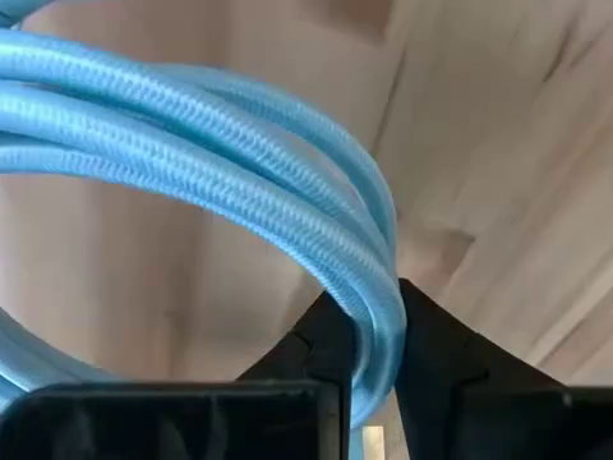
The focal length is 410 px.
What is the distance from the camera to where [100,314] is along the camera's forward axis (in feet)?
0.563

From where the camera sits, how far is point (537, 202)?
11.6 cm

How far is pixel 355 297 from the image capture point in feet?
0.252

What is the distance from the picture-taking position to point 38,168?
69 millimetres

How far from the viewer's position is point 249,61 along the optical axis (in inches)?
4.22

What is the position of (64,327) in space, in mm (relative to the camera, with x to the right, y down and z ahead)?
(-103, 42, 180)

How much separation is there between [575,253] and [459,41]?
0.075 metres

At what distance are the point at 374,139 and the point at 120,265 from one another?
0.103 m

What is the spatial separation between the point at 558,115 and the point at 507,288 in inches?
2.29

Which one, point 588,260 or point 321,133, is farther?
point 588,260

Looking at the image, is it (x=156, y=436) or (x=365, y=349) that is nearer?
(x=156, y=436)

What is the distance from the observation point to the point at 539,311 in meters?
0.137

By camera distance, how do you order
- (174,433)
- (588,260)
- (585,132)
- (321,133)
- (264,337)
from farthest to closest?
(264,337) > (588,260) > (585,132) > (321,133) > (174,433)

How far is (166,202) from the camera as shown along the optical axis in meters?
0.136

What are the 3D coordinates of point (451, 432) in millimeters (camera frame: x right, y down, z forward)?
(22, 30, 60)

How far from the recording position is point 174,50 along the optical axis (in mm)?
109

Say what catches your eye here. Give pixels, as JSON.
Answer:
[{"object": "coiled light-blue cable", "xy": [175, 116]}]
